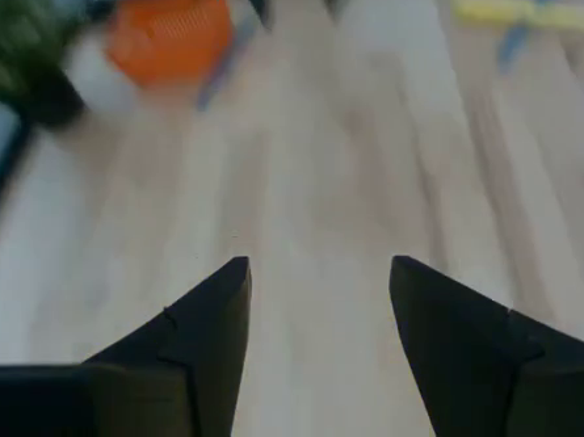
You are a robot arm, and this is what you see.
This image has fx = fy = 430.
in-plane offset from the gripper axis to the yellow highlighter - right by 8 inches, up by 4 inches
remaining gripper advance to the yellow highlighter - 15 inches
